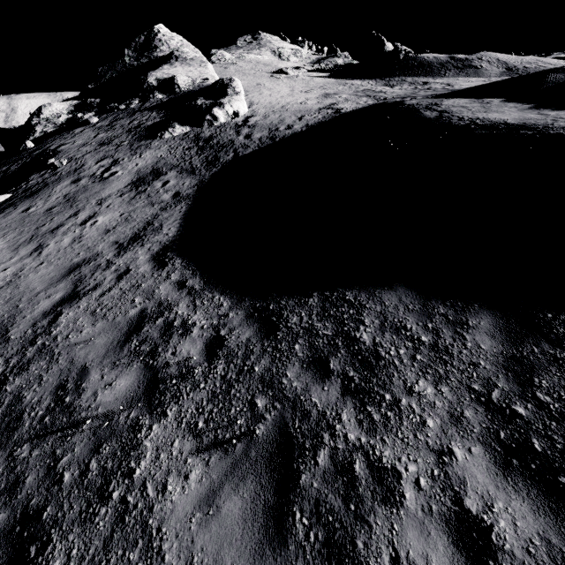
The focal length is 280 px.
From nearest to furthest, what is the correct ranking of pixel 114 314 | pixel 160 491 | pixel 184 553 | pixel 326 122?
1. pixel 184 553
2. pixel 160 491
3. pixel 114 314
4. pixel 326 122

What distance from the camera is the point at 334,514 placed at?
2.98m

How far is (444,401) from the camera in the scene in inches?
142

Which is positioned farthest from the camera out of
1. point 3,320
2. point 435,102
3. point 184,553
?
point 435,102

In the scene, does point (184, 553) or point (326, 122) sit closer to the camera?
point (184, 553)

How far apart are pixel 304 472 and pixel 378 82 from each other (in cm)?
4074

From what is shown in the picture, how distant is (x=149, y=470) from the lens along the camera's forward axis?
3625 millimetres

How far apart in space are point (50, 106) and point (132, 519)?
4112 centimetres

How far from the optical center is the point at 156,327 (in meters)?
5.71

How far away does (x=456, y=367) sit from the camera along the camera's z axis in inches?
153

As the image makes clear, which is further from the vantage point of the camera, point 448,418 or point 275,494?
point 448,418

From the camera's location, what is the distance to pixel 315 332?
4.80m

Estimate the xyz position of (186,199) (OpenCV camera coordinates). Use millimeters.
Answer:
(-3905, -3365, 11516)

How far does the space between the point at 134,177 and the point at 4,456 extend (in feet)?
44.7

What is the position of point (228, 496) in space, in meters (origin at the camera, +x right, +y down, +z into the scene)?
(-0.63, 2.47, 3.25)

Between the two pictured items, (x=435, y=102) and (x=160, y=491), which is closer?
(x=160, y=491)

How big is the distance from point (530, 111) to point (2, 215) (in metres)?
21.5

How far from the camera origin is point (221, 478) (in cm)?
341

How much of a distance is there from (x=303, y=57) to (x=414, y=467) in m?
61.1

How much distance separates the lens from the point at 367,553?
2725mm

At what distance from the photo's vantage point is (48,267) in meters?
8.56

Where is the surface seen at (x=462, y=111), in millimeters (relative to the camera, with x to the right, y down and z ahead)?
(6439, -6122, 10125)

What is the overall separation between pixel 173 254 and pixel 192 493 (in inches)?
237
